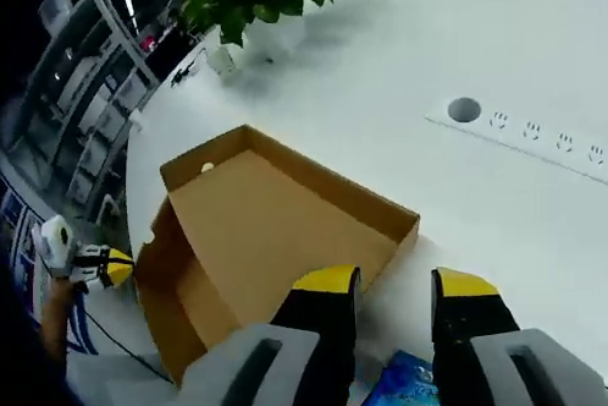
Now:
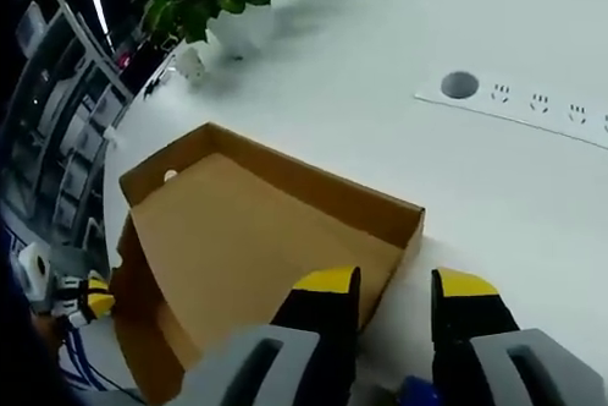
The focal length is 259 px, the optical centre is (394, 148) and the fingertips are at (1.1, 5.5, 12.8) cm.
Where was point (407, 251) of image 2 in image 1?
[400, 246]
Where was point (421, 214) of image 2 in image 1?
[417, 219]
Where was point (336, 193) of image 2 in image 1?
[349, 195]
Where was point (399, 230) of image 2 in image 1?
[398, 230]
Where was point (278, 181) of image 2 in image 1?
[301, 179]
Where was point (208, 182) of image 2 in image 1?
[240, 176]
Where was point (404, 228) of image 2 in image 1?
[402, 228]
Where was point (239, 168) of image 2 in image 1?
[269, 165]
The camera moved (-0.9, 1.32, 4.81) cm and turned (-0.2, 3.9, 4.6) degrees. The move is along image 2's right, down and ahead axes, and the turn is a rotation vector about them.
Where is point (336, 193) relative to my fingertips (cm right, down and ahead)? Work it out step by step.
Same point in image 1: (349, 195)
Lens distortion: small
With the camera's turn undone = (349, 195) rotated by (0.2, -3.9, -4.6) degrees = (335, 199)
Parallax in y = 199 - 193 = 6 px, too small to triangulate
Estimated depth ≈ 18.6 cm
Right of the camera ≈ -4.3 cm
Down from the camera ≈ 3.4 cm
From the fingertips = (right, down, depth) - fingertips = (-4.3, 3.4, 18.6) - (1.1, 5.5, 12.8) = (-5.4, -2.1, 5.8) cm
Between the fingers? no
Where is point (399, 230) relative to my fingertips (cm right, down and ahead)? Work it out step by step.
Same point in image 1: (398, 230)
Lens distortion: small
With the camera's turn undone = (398, 230) rotated by (0.2, -3.9, -4.6) degrees = (387, 229)
Parallax in x = 387 - 399 = -12 px
Pixels from centre = 387 - 394 = -7 px
Depth = (focal length · move right - pixels from centre · move ahead) / parallax = (259 · (-0.9) - (-7) · 4.81) / (-12) = (-233.1 - (-33.67)) / (-12) = -199.43 / (-12) = 16.6 cm
Right of the camera ≈ 0.4 cm
Down from the camera ≈ 5.5 cm
From the fingertips = (right, down, depth) - fingertips = (0.4, 5.5, 16.6) - (1.1, 5.5, 12.8) = (-0.7, 0.0, 3.8) cm
Between the fingers? no
